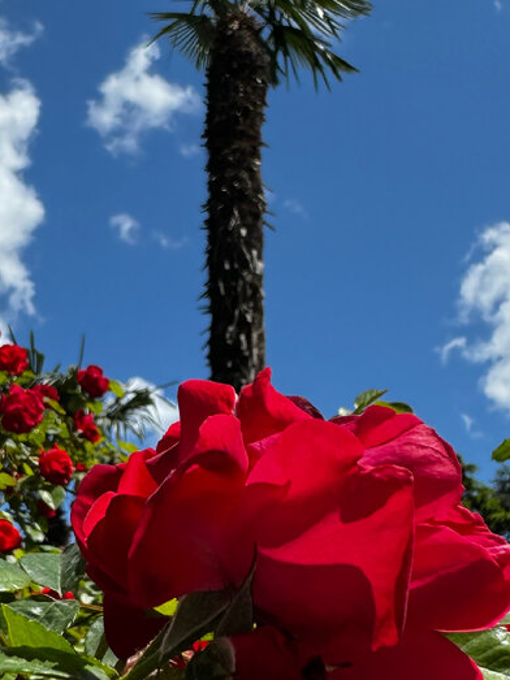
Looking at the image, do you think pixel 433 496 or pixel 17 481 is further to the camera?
pixel 17 481

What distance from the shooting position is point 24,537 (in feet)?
10.6

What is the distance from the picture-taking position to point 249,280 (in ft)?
20.6

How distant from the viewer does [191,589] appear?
38 cm

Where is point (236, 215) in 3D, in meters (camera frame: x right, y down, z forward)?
(-0.14, -0.83, 6.39)

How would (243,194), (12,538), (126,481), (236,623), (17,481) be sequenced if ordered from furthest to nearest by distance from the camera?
(243,194), (17,481), (12,538), (126,481), (236,623)

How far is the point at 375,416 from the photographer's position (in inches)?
16.8

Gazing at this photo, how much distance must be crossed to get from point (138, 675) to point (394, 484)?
13 centimetres

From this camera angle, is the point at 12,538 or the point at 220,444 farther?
the point at 12,538

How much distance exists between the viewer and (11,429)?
3.28 meters

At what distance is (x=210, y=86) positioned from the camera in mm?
6777

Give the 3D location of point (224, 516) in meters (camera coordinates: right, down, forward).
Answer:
(-0.01, 0.07, 0.37)

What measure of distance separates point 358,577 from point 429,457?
0.07 meters

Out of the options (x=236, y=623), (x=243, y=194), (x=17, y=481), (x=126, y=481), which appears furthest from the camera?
(x=243, y=194)

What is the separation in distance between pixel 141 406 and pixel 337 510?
5.80 m

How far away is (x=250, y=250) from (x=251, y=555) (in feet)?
19.7

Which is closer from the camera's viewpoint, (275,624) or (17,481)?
(275,624)

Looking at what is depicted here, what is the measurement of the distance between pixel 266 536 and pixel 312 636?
1.7 inches

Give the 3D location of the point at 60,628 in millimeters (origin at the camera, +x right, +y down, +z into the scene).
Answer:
(-132, 196, 608)

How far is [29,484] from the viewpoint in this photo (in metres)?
3.41

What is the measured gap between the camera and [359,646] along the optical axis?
358 mm

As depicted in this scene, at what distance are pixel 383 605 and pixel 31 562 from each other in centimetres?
36

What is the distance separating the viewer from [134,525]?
0.40 meters
